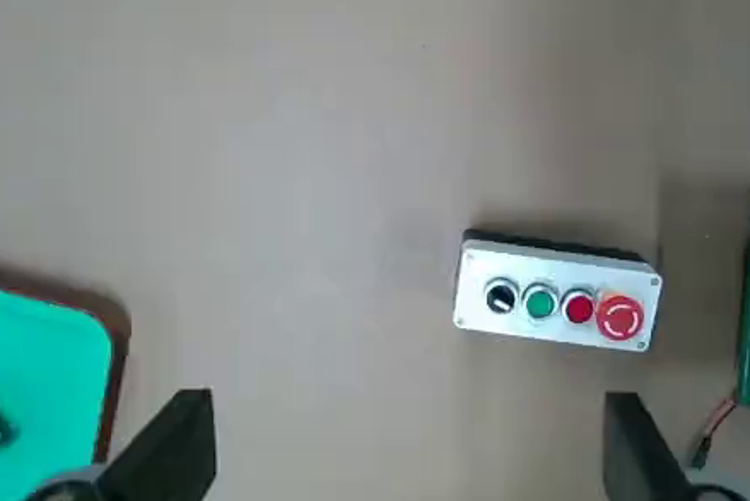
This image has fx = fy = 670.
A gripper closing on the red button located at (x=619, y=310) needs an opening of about 3.8 centimetres.
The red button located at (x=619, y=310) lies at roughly 54.7 centimetres from the camera.
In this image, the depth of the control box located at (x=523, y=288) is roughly 55.9 centimetres.
